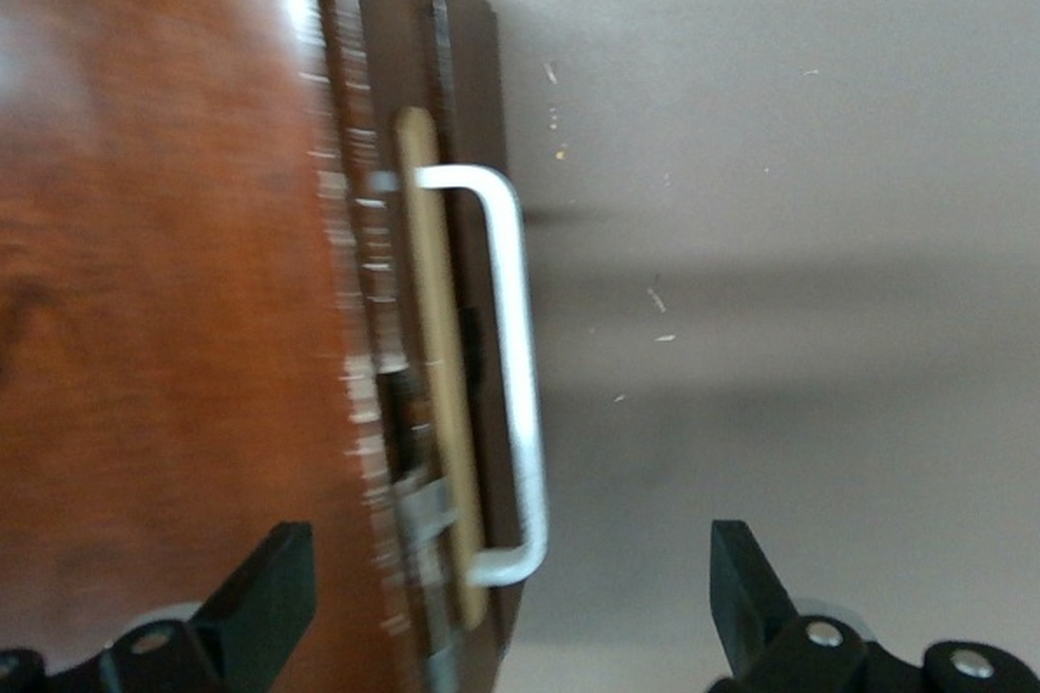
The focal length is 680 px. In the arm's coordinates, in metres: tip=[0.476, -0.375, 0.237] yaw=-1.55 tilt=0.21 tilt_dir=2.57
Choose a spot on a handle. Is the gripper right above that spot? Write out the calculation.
Handle: at (517, 363)
Going straight down, the gripper lands at: (584, 281)
Error right in the picture ≈ -0.013 m
Error up in the picture ≈ 0.010 m, ignoring height (the point only appears below the landing spot because of the viewpoint)
Picture right, in the arm's axes = (cos(yaw), sin(yaw)) = (cos(-1.55), sin(-1.55)) = (0.021, -1.000)
Picture up, in the arm's axes = (-sin(yaw), cos(yaw)) = (1.000, 0.021)
Move = error right × picture right + error up × picture up = -0.013 × (0.021, -1.000) + 0.010 × (1.000, 0.021) = (0.010, 0.013) m
Target = tip + move = (0.476, -0.375) + (0.010, 0.013) = (0.486, -0.362) m
Length of the move = √(0.010² + 0.013²) = 0.016 m
Lined up (within 0.02 m)? 0.016 < 0.02, so yes
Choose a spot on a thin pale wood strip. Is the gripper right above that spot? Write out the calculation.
Thin pale wood strip: at (438, 377)
Going straight down, the gripper lands at: (584, 281)
Error right in the picture ≈ -0.038 m
Error up in the picture ≈ 0.010 m, ignoring height (the point only appears below the landing spot because of the viewpoint)
Picture right, in the arm's axes = (cos(yaw), sin(yaw)) = (cos(-1.55), sin(-1.55)) = (0.021, -1.000)
Picture up, in the arm's axes = (-sin(yaw), cos(yaw)) = (1.000, 0.021)
Move = error right × picture right + error up × picture up = -0.038 × (0.021, -1.000) + 0.010 × (1.000, 0.021) = (0.009, 0.038) m
Target = tip + move = (0.476, -0.375) + (0.009, 0.038) = (0.485, -0.337) m
Length of the move = √(0.009² + 0.038²) = 0.039 m
Lined up (within 0.02 m)? 0.039 ≥ 0.02, so no
